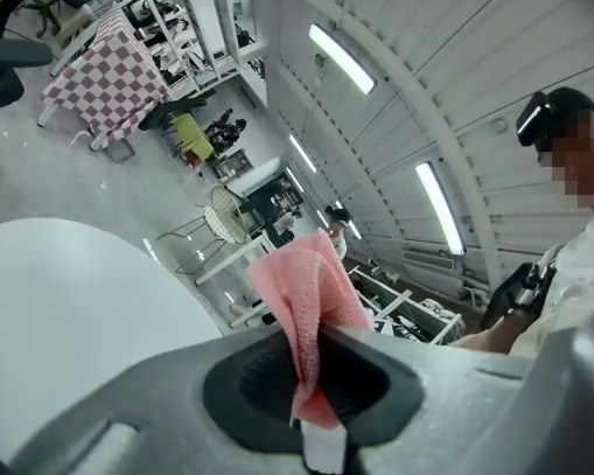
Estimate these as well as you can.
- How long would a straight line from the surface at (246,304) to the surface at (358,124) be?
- 308.5 centimeters.
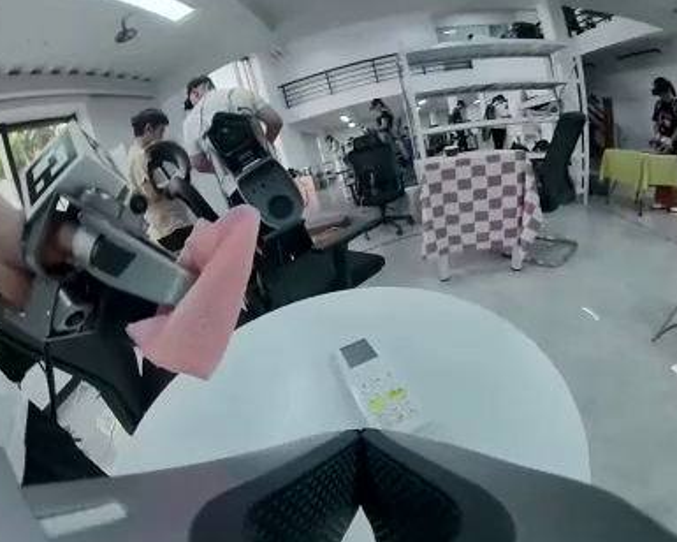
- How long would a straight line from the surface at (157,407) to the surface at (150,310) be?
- 24.0 centimeters.
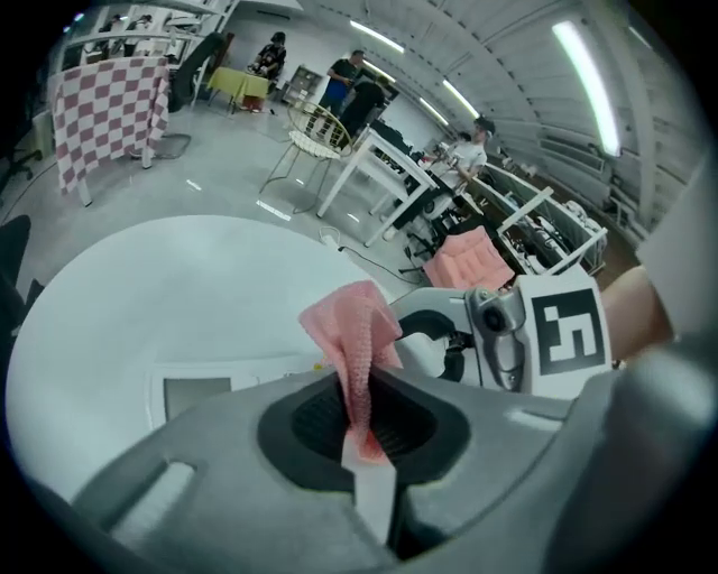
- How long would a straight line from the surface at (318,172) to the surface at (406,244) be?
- 136.1 centimeters.
